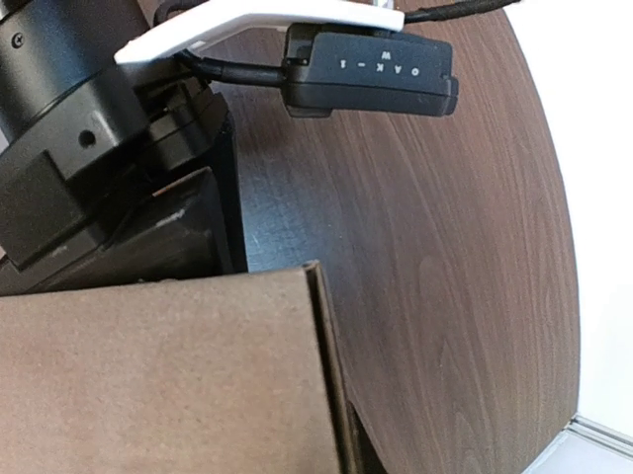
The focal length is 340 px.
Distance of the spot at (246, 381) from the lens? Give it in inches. 2.2
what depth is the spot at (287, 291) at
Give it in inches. 2.5
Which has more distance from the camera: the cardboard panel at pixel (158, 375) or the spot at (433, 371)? spot at (433, 371)
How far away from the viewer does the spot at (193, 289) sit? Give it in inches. 2.4
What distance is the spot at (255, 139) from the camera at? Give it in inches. 9.4
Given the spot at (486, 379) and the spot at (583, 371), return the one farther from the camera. spot at (583, 371)
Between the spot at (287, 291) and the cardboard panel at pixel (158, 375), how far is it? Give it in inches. 1.2
